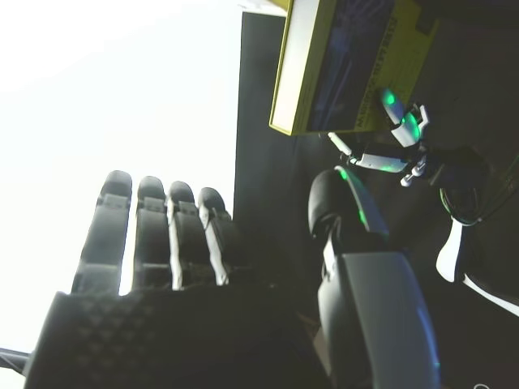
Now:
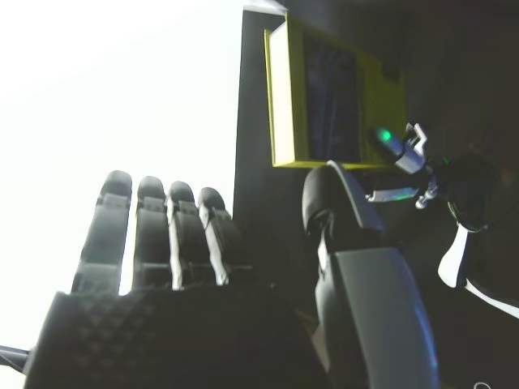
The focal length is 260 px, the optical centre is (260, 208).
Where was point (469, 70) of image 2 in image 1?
[466, 68]
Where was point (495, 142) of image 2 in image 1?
[492, 139]
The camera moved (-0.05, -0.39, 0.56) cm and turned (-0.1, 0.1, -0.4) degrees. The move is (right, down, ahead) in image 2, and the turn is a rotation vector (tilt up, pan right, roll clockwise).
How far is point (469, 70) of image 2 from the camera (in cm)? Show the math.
In image 1: (466, 68)
Lens distortion: too large to triangulate
Depth ≈ 43.8 cm
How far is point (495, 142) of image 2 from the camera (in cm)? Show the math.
In image 1: (492, 139)
Lens distortion: too large to triangulate
Depth ≈ 43.8 cm
